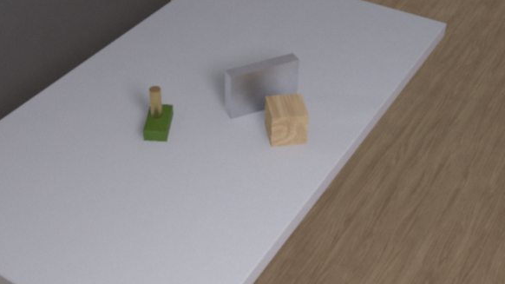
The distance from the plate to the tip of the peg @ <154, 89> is 0.051 meters.
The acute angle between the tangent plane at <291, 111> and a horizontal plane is 1°.
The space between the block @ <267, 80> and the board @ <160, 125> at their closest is 0.085 meters.
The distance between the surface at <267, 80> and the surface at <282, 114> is 0.088 meters.
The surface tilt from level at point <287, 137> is 90°.
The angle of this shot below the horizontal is 40°.
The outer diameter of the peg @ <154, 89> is 0.018 meters.
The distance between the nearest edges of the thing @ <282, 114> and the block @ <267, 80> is 0.035 meters.
